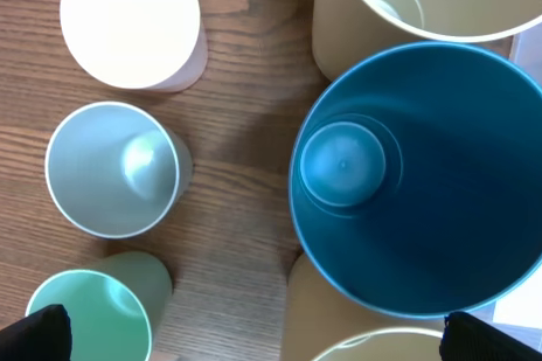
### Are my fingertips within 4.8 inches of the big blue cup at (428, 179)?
No.

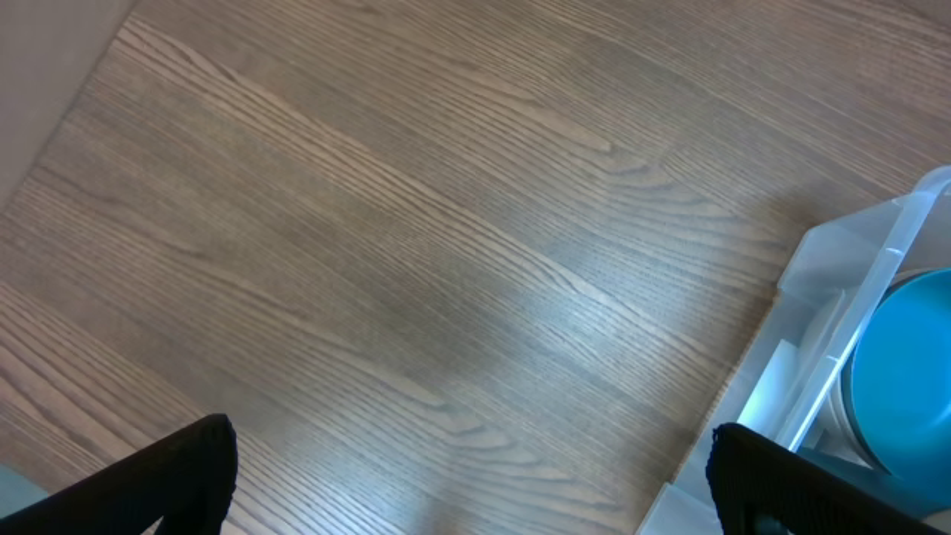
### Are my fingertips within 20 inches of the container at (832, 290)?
Yes.

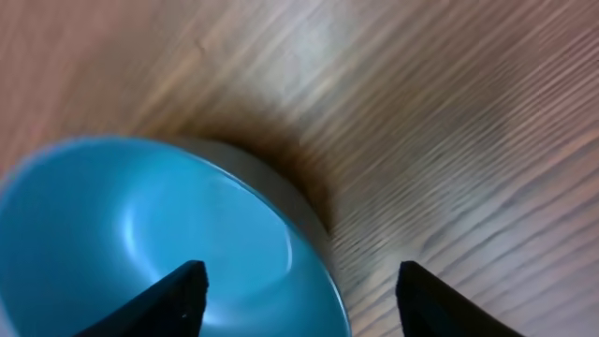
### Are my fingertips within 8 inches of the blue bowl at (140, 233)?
Yes.

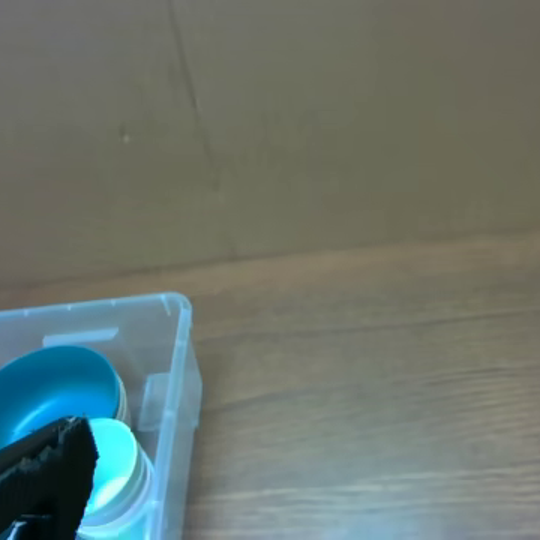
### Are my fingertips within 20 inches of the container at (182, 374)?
Yes.

